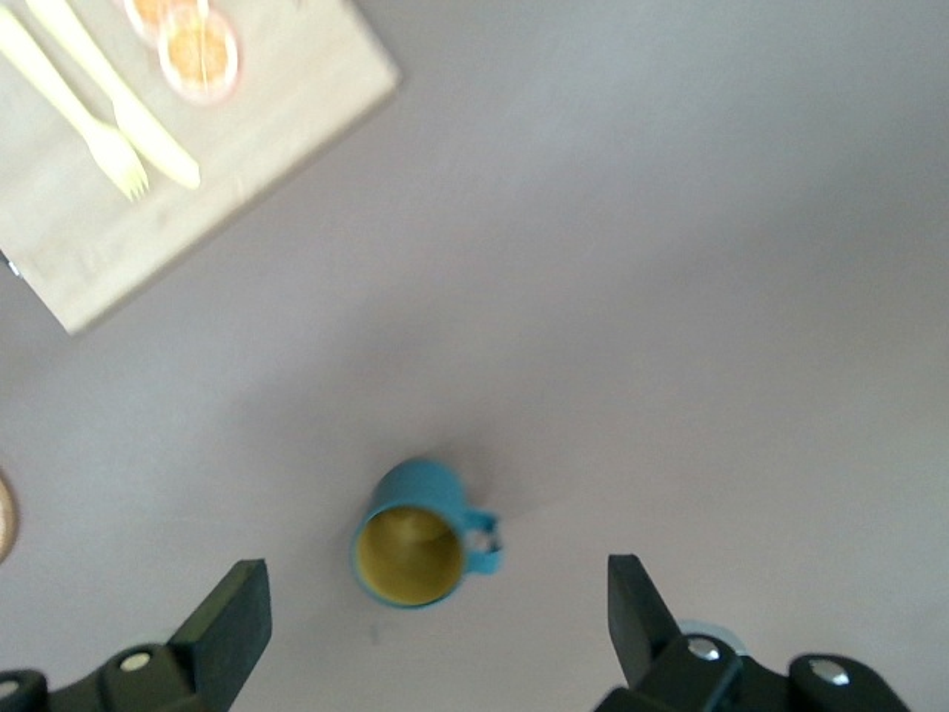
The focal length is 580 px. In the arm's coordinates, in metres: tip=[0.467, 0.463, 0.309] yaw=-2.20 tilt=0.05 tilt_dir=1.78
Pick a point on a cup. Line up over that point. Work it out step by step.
Cup: pixel (420, 537)
Spot straight below the gripper: (472, 375)
Offset right in the image: about -0.043 m
Offset up in the image: about -0.128 m
Image right, in the arm's axes = (cos(yaw), sin(yaw)) = (cos(-2.20), sin(-2.20)) = (-0.589, -0.808)
Image up, in the arm's axes = (-sin(yaw), cos(yaw)) = (0.808, -0.589)
Move = offset right * image right + offset up * image up = -0.043 * (-0.589, -0.808) + (-0.128) * (0.808, -0.589) = (-0.078, 0.110) m
Goal = tip + move = (0.467, 0.463) + (-0.078, 0.110) = (0.389, 0.573) m
Length of the move = sqrt((-0.078)^2 + 0.110^2) = 0.135 m
Lined up before moving (within 0.02 m)? 0.135 >= 0.02, so no
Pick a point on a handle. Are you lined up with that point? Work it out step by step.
Handle: pixel (77, 111)
Spot straight below the gripper: (472, 375)
Offset right in the image: about -0.284 m
Offset up in the image: about 0.201 m
Image right, in the arm's axes = (cos(yaw), sin(yaw)) = (cos(-2.20), sin(-2.20)) = (-0.589, -0.808)
Image up, in the arm's axes = (-sin(yaw), cos(yaw)) = (0.808, -0.589)
Move = offset right * image right + offset up * image up = -0.284 * (-0.589, -0.808) + 0.201 * (0.808, -0.589) = (0.330, 0.111) m
Goal = tip + move = (0.467, 0.463) + (0.330, 0.111) = (0.797, 0.574) m
Length of the move = sqrt(0.330^2 + 0.111^2) = 0.348 m
Lined up (within 0.02 m)? 0.348 >= 0.02, so no
